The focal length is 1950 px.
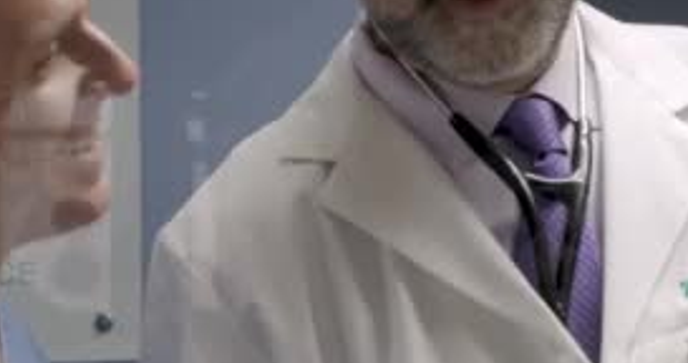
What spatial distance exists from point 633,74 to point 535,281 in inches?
8.7

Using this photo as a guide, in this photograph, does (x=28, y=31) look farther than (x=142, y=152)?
No

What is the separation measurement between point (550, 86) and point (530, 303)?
0.17m

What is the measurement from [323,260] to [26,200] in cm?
36

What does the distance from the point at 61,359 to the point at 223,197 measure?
0.68ft

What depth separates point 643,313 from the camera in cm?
134

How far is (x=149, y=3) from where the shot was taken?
1.62 metres

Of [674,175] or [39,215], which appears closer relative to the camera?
[39,215]

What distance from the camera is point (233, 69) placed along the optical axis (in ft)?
5.46

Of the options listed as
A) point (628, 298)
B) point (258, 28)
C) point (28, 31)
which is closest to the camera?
point (28, 31)

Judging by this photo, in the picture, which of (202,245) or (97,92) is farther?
(202,245)

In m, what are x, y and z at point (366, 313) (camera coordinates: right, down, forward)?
(0.02, 0.09, 1.40)

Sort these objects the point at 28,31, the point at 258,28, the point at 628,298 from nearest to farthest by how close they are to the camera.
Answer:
1. the point at 28,31
2. the point at 628,298
3. the point at 258,28

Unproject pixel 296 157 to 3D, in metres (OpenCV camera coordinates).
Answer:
(-0.04, -0.02, 1.47)

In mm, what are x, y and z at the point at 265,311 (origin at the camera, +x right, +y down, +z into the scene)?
(-55, 92, 1390)

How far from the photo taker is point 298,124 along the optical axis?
4.91 feet

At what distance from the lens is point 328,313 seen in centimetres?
141

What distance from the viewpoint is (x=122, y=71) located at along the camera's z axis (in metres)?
1.15

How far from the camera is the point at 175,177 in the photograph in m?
1.56

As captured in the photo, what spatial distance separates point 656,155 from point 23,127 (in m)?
0.53

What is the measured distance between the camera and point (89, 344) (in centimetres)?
161

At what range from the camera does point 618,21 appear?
5.10 ft

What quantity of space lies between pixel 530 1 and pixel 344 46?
0.22 metres
